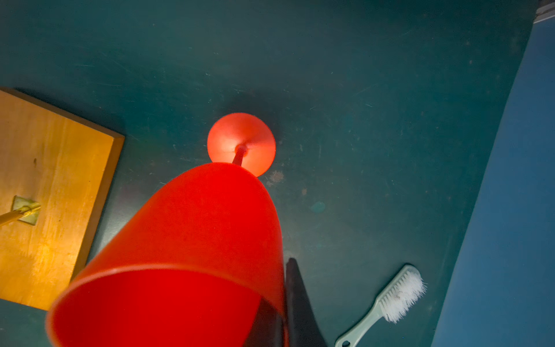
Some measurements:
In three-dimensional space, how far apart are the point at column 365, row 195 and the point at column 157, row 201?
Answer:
~25.4 cm.
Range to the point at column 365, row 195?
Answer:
~26.6 cm.
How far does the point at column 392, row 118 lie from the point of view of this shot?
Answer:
~25.0 cm.
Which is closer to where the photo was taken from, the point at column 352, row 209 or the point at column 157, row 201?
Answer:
The point at column 157, row 201.
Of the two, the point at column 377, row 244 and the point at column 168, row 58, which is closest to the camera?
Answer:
The point at column 168, row 58.
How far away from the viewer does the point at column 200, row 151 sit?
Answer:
~23.3 cm.
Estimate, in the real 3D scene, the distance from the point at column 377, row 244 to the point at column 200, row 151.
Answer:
~27.2 cm.
